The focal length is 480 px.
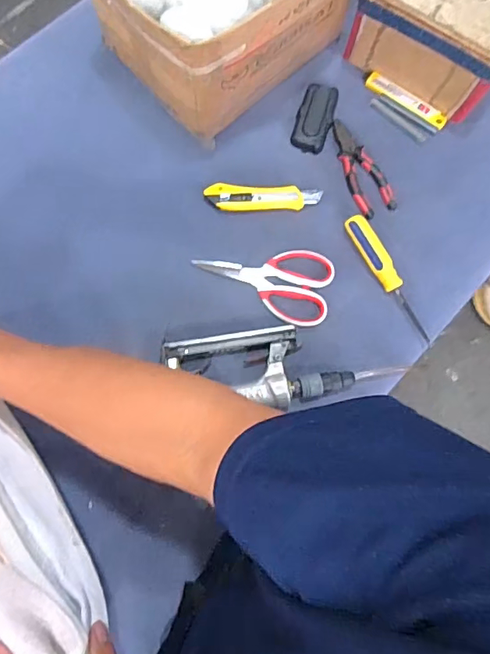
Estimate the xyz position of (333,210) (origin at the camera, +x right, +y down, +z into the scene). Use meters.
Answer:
(0.126, -0.167, 0.676)

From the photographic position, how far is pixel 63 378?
1.137 feet

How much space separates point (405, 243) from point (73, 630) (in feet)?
1.914

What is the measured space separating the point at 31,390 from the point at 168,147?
456 mm

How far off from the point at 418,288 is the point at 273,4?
0.409 meters

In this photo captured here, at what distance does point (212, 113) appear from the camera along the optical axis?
63.4 centimetres

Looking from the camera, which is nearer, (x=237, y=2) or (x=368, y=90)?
(x=237, y=2)

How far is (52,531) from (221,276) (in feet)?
1.164

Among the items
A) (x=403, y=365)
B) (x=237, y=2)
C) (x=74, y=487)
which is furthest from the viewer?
(x=403, y=365)

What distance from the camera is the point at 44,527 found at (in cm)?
48.3

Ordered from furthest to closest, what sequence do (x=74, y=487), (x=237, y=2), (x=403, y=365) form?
(x=403, y=365), (x=74, y=487), (x=237, y=2)

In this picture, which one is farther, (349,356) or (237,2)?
(349,356)

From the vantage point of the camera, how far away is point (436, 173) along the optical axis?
2.294 ft

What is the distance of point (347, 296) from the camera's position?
66.1 cm

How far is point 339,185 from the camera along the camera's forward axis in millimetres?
683

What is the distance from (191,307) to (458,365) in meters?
1.050

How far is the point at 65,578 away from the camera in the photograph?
18.35 inches

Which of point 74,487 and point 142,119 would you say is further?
point 142,119

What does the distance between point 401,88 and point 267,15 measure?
0.925 feet

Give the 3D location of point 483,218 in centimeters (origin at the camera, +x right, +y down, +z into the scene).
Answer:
(35.3, -16.2, 71.1)

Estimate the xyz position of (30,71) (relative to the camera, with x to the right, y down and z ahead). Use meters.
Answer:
(-0.342, -0.407, 0.723)

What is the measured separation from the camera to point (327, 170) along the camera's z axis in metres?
0.687

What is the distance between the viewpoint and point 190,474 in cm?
31.4
